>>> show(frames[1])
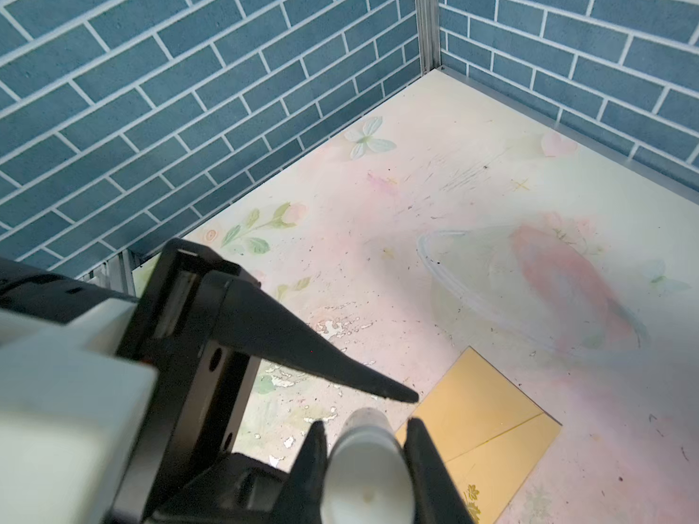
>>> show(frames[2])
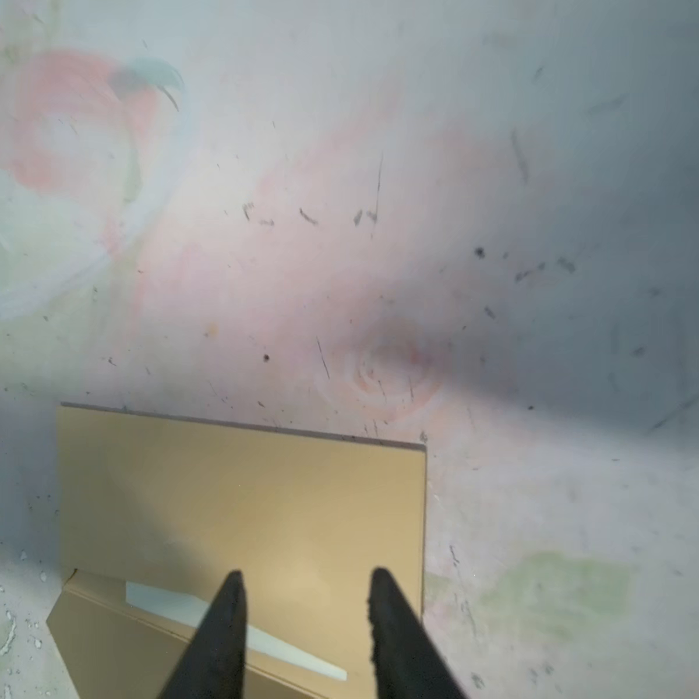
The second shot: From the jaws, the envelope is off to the left as seen in the photo.
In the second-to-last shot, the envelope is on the right.
